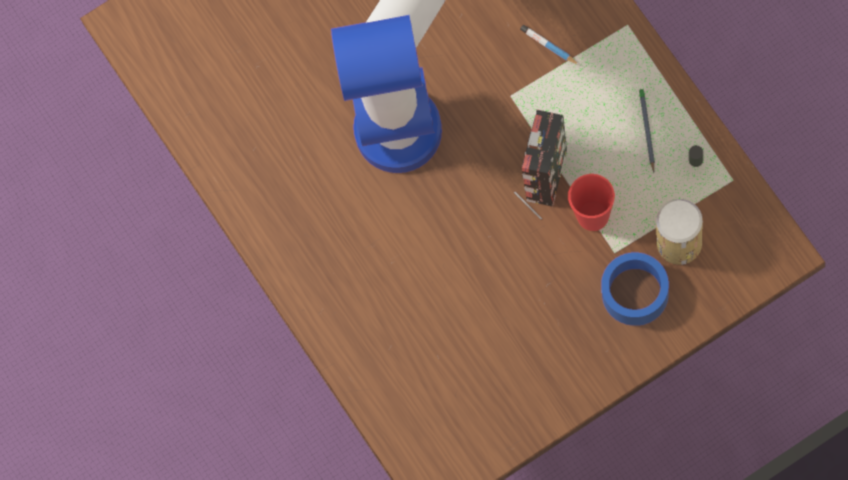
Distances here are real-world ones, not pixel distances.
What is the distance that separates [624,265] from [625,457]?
2.265 feet

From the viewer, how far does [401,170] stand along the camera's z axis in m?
5.30

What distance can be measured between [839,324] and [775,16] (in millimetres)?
548

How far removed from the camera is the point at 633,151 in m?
5.30

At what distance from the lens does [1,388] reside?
19.496ft

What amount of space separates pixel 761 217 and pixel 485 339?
1.459 feet

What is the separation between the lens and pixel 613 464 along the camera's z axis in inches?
229.64

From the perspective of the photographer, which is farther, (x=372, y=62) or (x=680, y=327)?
(x=680, y=327)

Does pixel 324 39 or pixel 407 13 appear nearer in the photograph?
pixel 407 13

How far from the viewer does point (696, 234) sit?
5.13 metres

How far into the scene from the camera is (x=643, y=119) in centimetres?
530.8

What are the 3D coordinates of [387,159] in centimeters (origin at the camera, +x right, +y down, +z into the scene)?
(-5.4, -11.9, 528.8)

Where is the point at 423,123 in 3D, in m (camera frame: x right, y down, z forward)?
(-0.001, -0.169, 5.185)

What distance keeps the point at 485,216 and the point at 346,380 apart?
1.052 feet

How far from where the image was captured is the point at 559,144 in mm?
5185

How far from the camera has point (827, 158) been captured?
5955 millimetres
